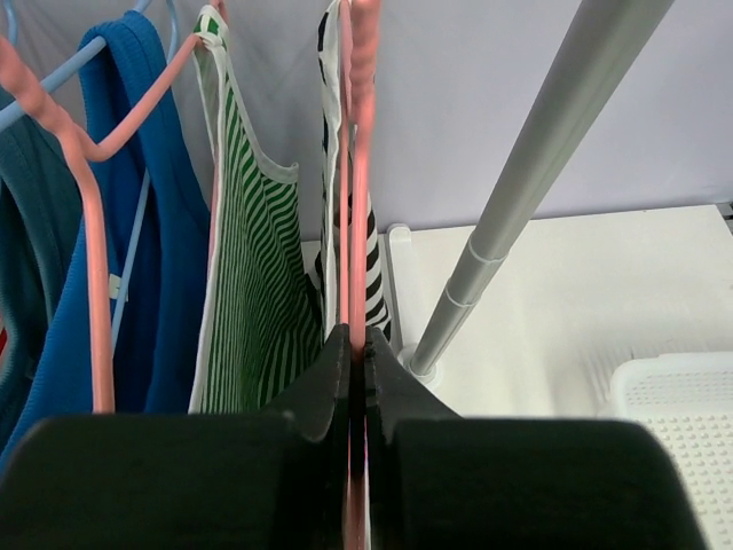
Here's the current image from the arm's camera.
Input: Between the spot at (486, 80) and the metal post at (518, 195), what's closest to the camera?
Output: the metal post at (518, 195)
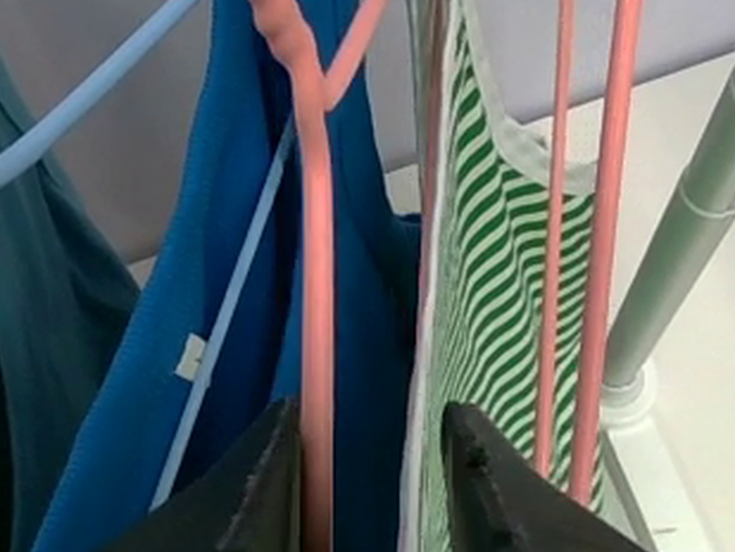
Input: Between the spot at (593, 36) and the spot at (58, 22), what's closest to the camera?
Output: the spot at (58, 22)
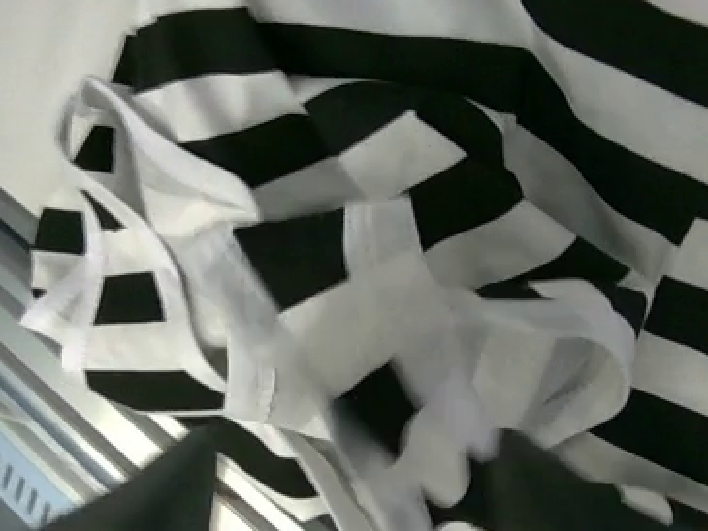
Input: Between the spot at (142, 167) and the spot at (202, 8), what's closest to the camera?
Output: the spot at (202, 8)
